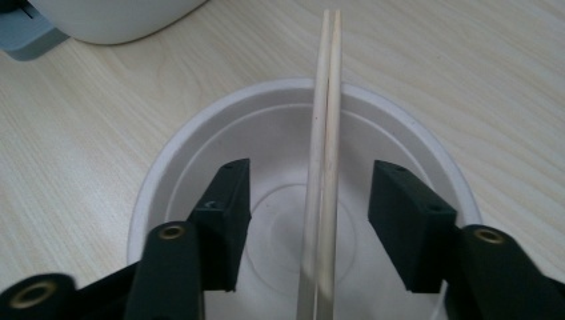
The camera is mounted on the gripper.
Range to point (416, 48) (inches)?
7.7in
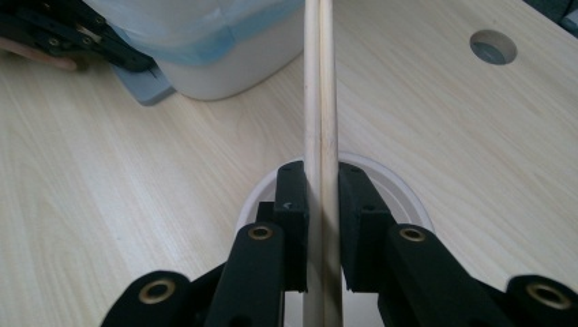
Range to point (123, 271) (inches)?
8.8in
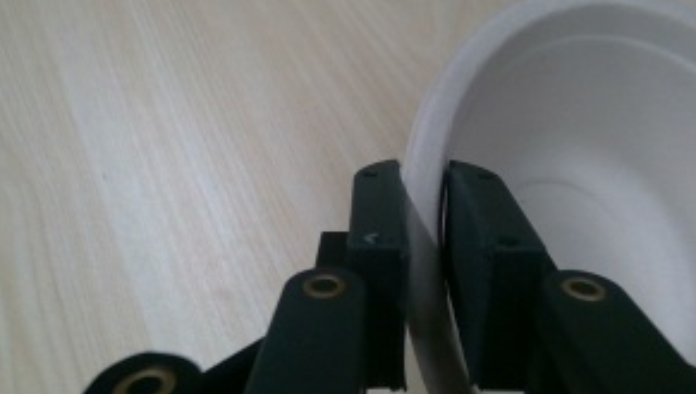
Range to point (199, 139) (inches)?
7.2in
